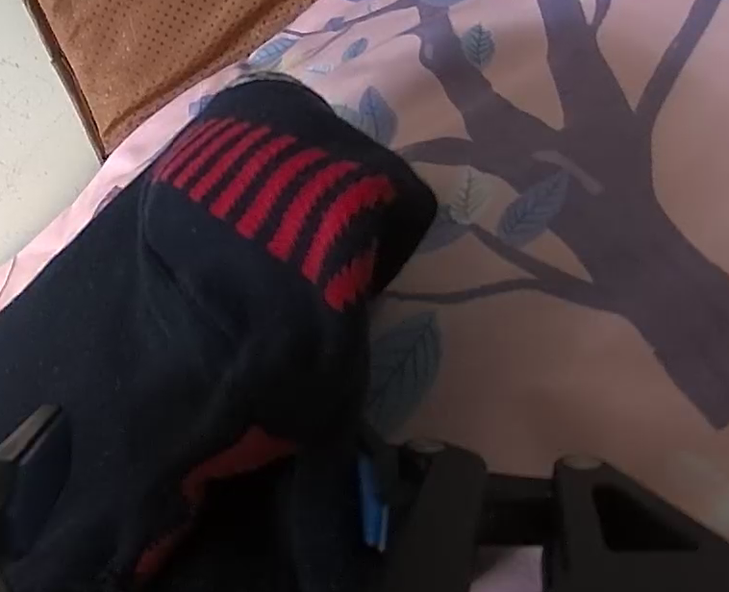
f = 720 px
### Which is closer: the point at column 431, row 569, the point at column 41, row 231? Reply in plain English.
Comparing the point at column 431, row 569 and the point at column 41, row 231, the smaller distance from the camera belongs to the point at column 431, row 569.

